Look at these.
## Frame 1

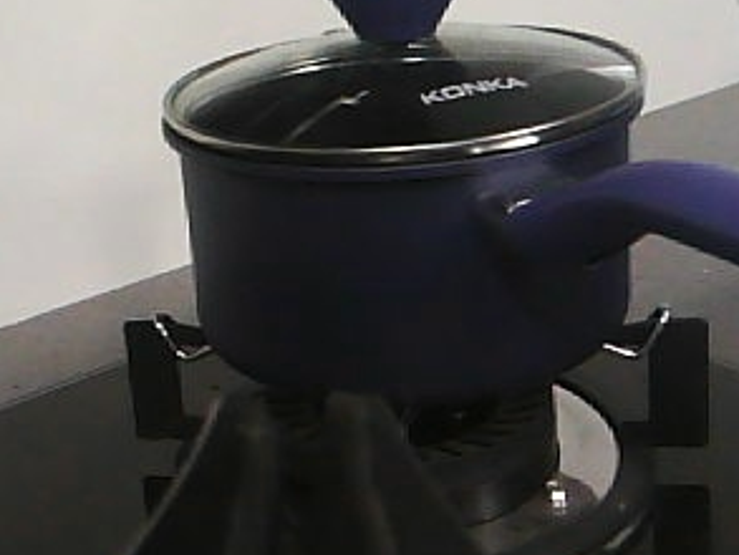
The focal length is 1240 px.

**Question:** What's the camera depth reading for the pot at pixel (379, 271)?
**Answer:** Estimated at 35.7 centimeters.

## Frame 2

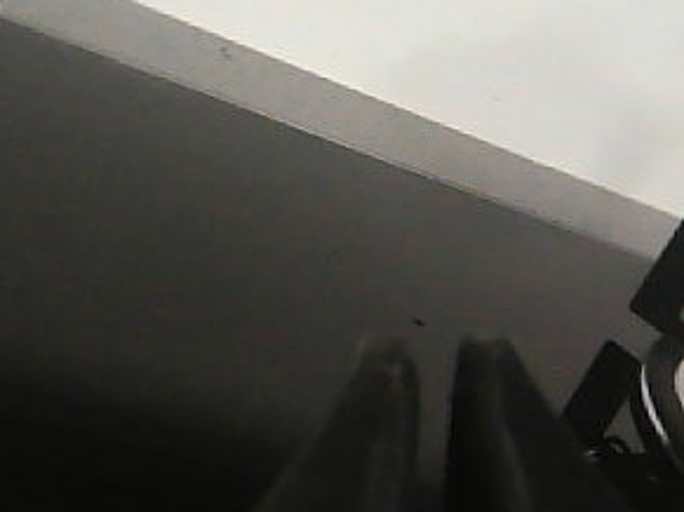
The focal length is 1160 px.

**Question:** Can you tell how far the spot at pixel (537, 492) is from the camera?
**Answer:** Around 8.5 centimeters.

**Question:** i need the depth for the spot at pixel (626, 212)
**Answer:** 64.7 centimeters.

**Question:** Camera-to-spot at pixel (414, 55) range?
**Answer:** It's about 61.3 centimeters away.

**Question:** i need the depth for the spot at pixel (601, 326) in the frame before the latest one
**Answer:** Depth: 39.1 centimeters.

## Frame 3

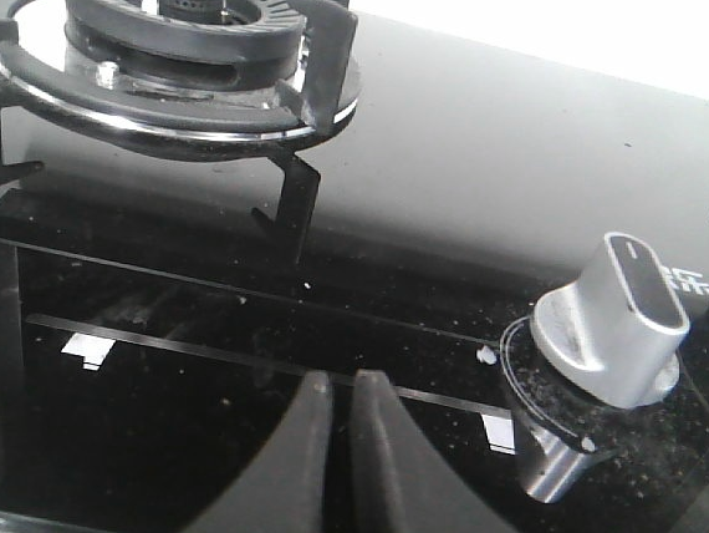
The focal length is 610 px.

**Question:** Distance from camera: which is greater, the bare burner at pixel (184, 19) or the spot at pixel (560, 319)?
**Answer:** Probably the bare burner at pixel (184, 19).

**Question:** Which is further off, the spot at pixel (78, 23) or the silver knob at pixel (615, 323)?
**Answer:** The spot at pixel (78, 23) is deeper.

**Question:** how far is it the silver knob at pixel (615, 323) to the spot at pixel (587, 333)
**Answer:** Just about 1.1 centimeters.

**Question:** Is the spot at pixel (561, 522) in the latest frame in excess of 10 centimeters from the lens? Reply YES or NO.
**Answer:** YES.

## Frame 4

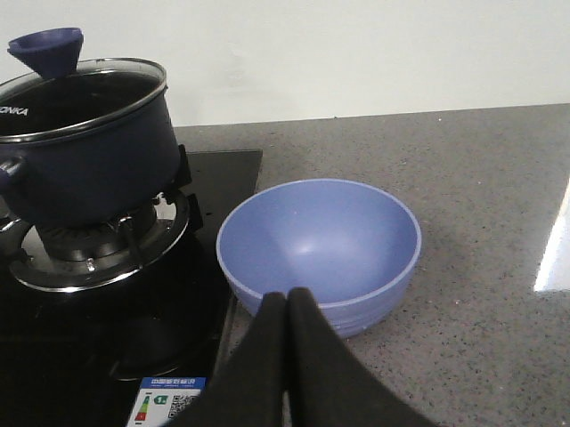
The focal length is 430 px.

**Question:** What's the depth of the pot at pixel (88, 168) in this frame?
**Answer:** The depth is 34.4 centimeters.

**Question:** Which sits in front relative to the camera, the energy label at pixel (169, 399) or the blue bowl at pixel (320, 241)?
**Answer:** The nearer one is the energy label.

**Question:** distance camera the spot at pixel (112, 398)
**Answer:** Close to 30.5 centimeters.

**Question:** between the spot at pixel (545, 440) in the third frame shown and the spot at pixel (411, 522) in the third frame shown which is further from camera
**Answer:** The farther one is the spot at pixel (545, 440) in the third frame shown.

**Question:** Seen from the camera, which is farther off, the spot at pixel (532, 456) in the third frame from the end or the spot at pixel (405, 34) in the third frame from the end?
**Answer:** Probably the spot at pixel (405, 34) in the third frame from the end.

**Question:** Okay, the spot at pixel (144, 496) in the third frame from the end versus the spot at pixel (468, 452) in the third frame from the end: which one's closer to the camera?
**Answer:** The spot at pixel (468, 452) in the third frame from the end, it seems.

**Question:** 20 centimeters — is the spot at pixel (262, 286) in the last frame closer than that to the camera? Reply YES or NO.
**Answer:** NO.

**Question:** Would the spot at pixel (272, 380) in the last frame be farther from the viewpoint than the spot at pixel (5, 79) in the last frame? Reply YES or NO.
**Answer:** NO.

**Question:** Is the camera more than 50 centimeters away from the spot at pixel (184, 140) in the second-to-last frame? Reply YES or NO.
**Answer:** NO.

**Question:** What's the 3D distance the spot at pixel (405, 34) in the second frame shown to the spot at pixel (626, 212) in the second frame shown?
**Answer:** Somewhere around 16.3 centimeters.

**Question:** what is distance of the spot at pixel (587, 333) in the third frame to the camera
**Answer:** Roughly 17.8 centimeters from the viewpoint.

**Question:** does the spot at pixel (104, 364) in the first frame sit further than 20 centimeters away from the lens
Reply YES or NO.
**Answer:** YES.

